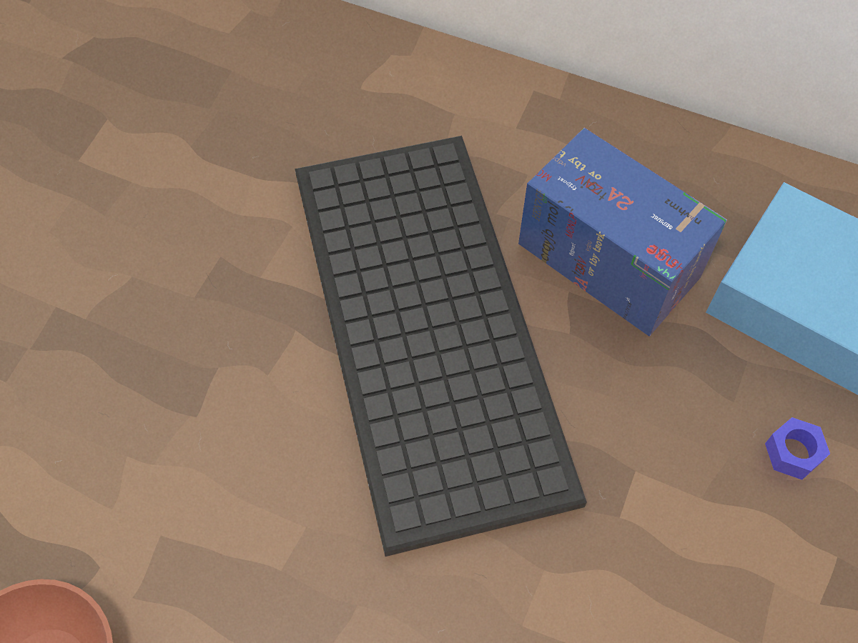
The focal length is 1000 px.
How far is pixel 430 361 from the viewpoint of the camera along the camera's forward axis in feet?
2.185

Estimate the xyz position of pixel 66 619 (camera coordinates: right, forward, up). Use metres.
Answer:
(-0.216, 0.593, -0.177)

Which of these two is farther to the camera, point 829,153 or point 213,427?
point 829,153

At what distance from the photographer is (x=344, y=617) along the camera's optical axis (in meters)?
0.602

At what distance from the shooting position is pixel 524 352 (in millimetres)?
672

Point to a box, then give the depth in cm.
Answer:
(618,230), 64.7 cm

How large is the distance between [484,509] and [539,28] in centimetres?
39.7

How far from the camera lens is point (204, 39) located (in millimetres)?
828

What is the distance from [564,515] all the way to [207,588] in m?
0.226

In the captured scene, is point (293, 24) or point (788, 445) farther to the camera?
point (293, 24)

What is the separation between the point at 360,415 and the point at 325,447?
32 millimetres

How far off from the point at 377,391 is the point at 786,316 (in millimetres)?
272

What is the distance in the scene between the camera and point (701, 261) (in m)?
0.672

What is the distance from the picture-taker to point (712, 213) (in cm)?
65.3

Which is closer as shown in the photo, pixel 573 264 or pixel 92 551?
pixel 92 551

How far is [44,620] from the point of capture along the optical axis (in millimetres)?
593

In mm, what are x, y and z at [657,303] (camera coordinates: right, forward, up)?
(150, 657, 12)

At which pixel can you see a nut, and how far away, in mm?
(804, 436), 648 mm

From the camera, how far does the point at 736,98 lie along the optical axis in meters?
0.774
